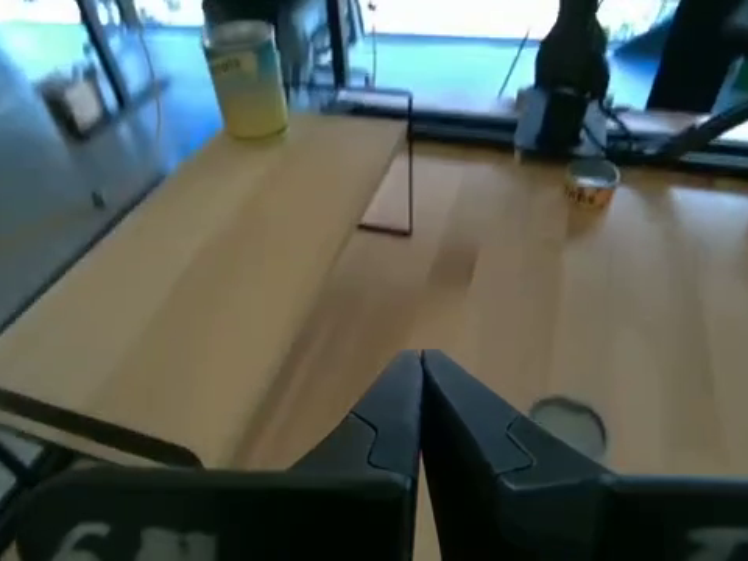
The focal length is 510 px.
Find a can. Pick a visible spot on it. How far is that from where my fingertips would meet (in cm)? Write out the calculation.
Where the fingertips would meet: at (416, 374), depth ≈ 11.0 cm
Can: at (242, 52), depth ≈ 44.8 cm
Ahead = object depth - fingertip depth = 44.8 - 11.0 = 33.8 cm
Right of the fingertips ≈ -12.4 cm
Down from the fingertips ≈ -22.8 cm
Distance = sqrt(ahead^2 + right^2 + down^2) = sqrt(33.8^2 + (-12.4)^2 + (-22.8)^2) = 42.6 cm
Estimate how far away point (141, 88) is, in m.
3.032
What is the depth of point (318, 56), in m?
2.250
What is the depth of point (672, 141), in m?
0.674
